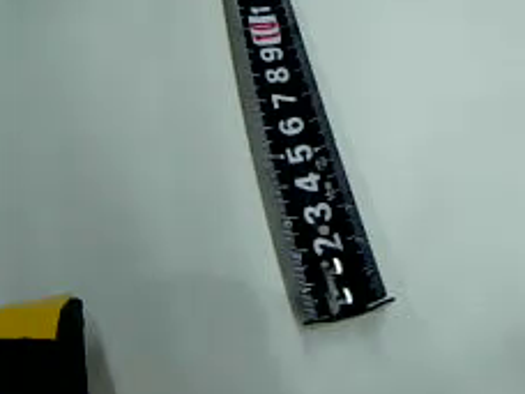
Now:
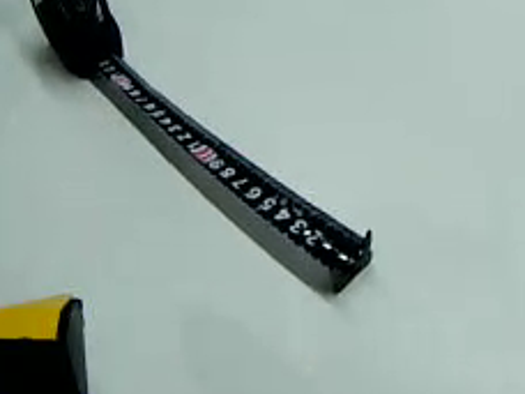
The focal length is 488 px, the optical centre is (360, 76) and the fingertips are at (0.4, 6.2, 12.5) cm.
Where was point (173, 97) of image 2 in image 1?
out of view
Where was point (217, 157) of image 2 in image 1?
[278, 45]
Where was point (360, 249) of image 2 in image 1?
[370, 291]
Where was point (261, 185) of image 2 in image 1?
[307, 119]
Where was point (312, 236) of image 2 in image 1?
[326, 238]
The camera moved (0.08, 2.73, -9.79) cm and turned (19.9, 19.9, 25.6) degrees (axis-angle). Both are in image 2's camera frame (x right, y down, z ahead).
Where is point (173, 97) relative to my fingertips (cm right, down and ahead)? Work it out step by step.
Match in image 1: out of view, so can't triangulate
Depth ≈ 29.3 cm
Right of the camera ≈ -11.8 cm
Down from the camera ≈ 1.3 cm
From the fingertips = (right, down, depth) - fingertips = (-11.8, 1.3, 29.3) - (0.4, 6.2, 12.5) = (-12.2, -4.9, 16.8) cm
Between the fingers? no
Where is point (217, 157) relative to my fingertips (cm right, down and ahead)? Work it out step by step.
Match in image 1: (278, 45)
Lens distortion: small
Without the rotation = (278, 45) rotated by (-19.9, -19.9, -25.6) degrees = (114, 312)
Shift in y = 312 - 157 = 155 px
Pixels from centre = 312 - 76 = 236 px
Depth = (focal length * move down - pixels from centre * move ahead) / shift = (488 * 2.73 - 236 * (-9.79)) / 155 = (1332.24 - (-2310.44)) / 155 = 3642.68 / 155 = 23.5 cm
Right of the camera ≈ -7.2 cm
Down from the camera ≈ 4.1 cm
From the fingertips = (right, down, depth) - fingertips = (-7.2, 4.1, 23.5) - (0.4, 6.2, 12.5) = (-7.6, -2.1, 11.0) cm
Between the fingers? no
